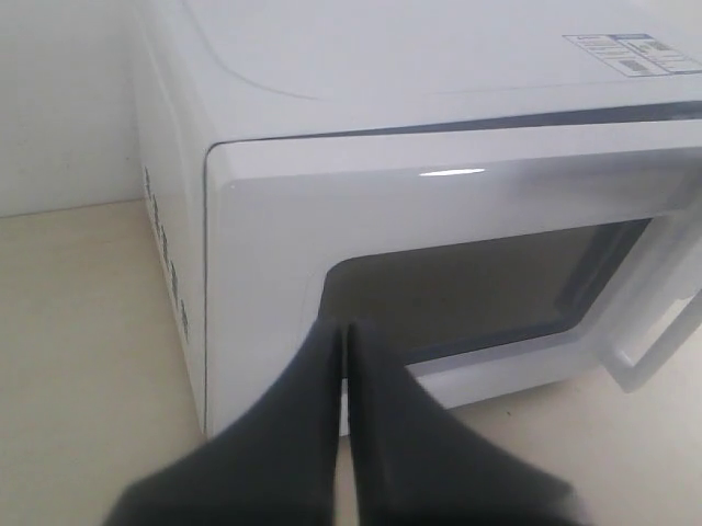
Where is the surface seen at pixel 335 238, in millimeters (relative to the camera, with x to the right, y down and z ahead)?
(-6, 0, 244)

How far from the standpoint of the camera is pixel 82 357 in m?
0.443

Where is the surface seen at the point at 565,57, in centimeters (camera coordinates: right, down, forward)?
(13.8, -11.5, 34.7)

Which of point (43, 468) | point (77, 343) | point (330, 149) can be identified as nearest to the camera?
point (330, 149)

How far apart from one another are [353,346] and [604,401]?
1.530 feet

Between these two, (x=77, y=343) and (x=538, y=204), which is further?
(x=77, y=343)

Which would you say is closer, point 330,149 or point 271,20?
point 330,149

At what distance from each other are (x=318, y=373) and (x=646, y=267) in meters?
0.377

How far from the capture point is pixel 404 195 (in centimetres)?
24.0

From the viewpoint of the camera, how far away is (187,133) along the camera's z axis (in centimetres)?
26.1

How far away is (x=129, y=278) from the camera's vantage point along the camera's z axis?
1.688ft

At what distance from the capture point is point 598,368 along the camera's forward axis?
20.35 inches

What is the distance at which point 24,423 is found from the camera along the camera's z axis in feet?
1.294

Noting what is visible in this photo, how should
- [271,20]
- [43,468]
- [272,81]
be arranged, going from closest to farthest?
1. [272,81]
2. [271,20]
3. [43,468]

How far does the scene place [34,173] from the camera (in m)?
0.518

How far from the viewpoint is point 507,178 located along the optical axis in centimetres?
25.6

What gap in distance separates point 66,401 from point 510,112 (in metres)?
0.376

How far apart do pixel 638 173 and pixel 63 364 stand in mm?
431

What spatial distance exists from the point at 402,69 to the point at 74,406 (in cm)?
34.1

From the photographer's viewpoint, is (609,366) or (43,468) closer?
(43,468)

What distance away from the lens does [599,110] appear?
296 mm

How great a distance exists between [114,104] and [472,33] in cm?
32.8

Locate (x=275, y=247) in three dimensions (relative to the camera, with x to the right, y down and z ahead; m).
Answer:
(-0.032, 0.004, 0.237)
